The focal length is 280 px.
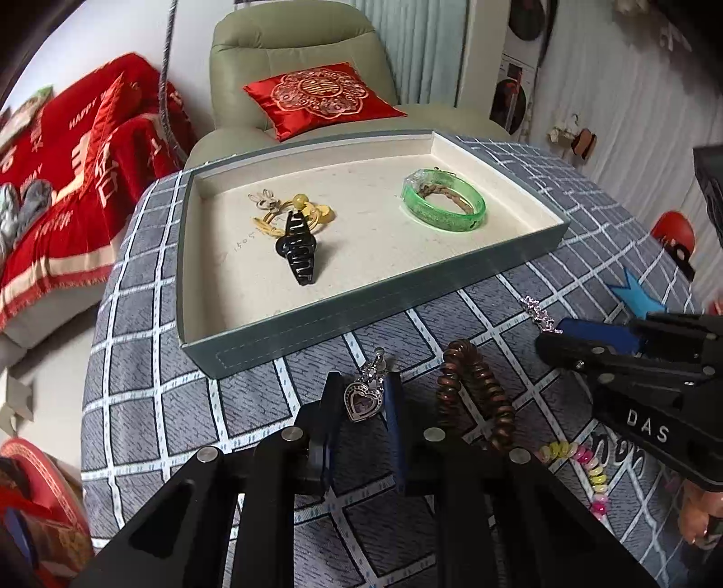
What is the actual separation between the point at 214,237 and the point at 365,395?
167 mm

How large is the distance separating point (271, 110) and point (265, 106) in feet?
0.145

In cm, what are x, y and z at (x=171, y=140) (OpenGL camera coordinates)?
(-51.1, 44.4, -50.1)

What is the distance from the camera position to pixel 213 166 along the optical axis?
218 millimetres

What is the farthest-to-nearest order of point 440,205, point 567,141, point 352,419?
point 567,141
point 440,205
point 352,419

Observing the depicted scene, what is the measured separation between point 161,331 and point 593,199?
1.895 ft

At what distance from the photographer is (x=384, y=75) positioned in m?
0.918

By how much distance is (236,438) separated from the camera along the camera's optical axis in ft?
0.364

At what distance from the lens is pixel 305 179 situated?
252 millimetres

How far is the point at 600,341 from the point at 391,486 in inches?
4.80

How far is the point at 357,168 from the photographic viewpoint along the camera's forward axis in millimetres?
270

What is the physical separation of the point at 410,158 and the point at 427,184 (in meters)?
0.093

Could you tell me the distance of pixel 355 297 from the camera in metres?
0.127

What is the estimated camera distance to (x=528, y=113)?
1.561m

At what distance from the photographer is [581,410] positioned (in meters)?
0.121

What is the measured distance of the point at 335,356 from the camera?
140 millimetres

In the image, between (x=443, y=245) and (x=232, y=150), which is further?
(x=232, y=150)

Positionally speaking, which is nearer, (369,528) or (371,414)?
(369,528)

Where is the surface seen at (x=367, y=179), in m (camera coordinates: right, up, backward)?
(0.003, 0.127, -0.253)

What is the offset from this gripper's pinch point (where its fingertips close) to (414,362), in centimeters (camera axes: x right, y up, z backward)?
(2.6, 0.8, -1.0)

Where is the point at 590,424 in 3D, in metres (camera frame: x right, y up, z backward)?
(0.134, -0.068, -0.115)

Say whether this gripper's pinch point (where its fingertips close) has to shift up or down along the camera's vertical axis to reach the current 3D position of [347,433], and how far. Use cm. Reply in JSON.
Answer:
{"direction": "down", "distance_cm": 2.1}

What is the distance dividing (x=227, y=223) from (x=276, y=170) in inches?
3.53

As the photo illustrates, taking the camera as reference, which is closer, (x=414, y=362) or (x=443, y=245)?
(x=414, y=362)

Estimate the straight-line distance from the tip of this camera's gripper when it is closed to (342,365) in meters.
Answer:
0.015

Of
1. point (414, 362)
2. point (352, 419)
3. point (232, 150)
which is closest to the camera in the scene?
point (352, 419)

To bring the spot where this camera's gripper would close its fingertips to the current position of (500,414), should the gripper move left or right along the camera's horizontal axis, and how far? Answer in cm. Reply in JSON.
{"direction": "right", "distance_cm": 6.4}
